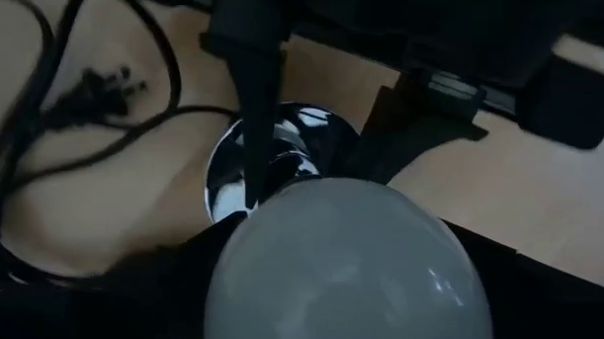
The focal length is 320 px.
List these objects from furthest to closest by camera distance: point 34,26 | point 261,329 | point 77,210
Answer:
point 77,210 > point 34,26 > point 261,329

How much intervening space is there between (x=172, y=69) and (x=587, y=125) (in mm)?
181

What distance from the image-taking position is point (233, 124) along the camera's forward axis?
0.178 meters

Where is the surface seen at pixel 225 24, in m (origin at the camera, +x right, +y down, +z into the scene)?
(-0.023, -0.044, 0.097)

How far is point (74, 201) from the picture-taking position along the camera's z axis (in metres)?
0.174

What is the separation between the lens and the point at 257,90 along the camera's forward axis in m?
0.115

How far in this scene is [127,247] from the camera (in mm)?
185

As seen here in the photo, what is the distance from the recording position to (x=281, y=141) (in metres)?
0.180

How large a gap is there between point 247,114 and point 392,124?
58 millimetres

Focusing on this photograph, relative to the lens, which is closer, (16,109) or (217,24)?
(217,24)

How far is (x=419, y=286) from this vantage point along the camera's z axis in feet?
0.203

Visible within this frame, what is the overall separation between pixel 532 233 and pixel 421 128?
19.3cm

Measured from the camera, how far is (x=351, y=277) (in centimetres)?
6.1

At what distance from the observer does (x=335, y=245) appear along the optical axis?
6.4cm

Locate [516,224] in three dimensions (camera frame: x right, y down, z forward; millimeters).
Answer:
(162, 42, 240)

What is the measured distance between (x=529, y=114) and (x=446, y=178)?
0.118 meters

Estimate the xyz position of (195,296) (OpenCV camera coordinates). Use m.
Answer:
(-0.023, 0.027, 0.067)

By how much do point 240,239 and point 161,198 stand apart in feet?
0.423

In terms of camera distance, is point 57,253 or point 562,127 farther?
point 57,253

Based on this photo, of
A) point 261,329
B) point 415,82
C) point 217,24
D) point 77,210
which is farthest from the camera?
point 77,210

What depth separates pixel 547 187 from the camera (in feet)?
0.785

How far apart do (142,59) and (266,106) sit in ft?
0.303

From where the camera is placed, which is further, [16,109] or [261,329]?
[16,109]
